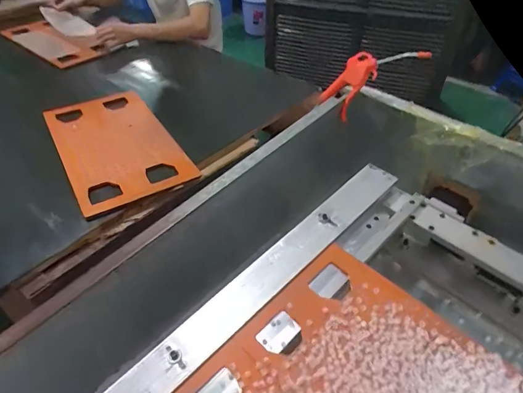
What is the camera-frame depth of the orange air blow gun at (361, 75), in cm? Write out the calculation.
Opposite edges: (340, 119), (431, 52)
Actual size across the view ≈ 22.5 cm
Apparent size = √((431 - 340)² + (119 - 52)²) = 113 px
Focal length ≈ 400 px
Depth = focal length × actual size / apparent size = 400 × 22.5 / 113 = 79.6 cm
